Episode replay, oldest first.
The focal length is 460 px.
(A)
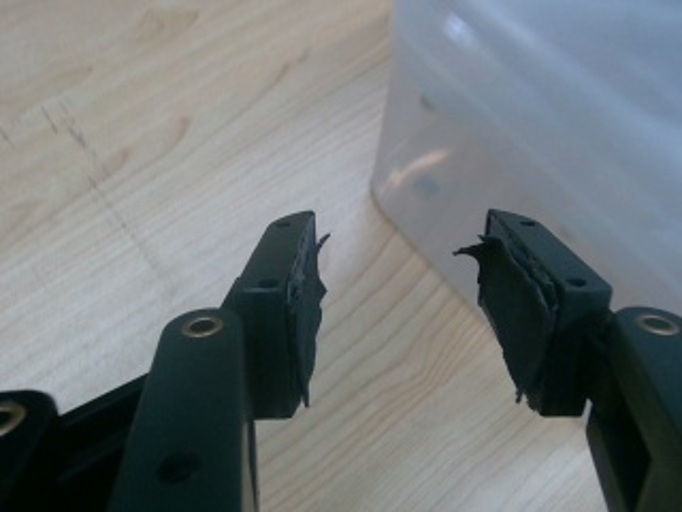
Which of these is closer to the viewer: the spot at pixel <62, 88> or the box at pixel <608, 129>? The box at pixel <608, 129>
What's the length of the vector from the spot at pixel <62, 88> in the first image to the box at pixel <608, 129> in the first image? Approximately 0.256 metres
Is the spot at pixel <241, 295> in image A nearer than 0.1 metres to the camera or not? Yes
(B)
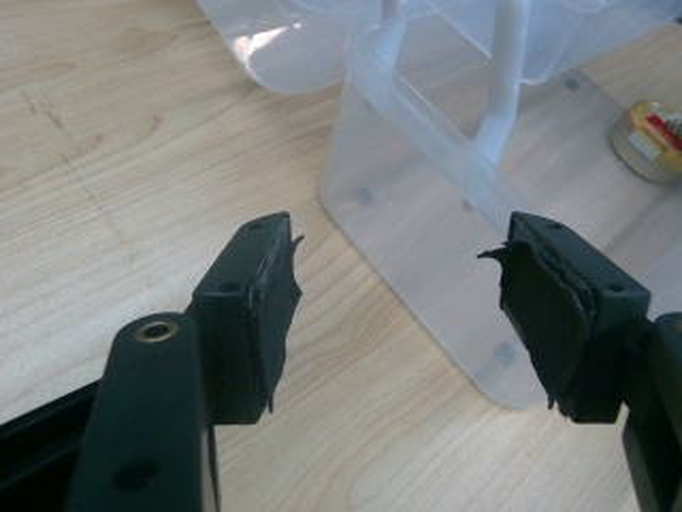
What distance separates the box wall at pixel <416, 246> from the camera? Approximately 0.226 metres
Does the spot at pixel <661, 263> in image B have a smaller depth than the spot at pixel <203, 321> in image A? No
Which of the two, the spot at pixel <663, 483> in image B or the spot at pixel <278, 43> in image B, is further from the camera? The spot at pixel <278, 43> in image B
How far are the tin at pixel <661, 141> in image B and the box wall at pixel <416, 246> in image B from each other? Approximately 0.249 metres
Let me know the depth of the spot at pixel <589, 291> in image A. Approximately 0.075 metres
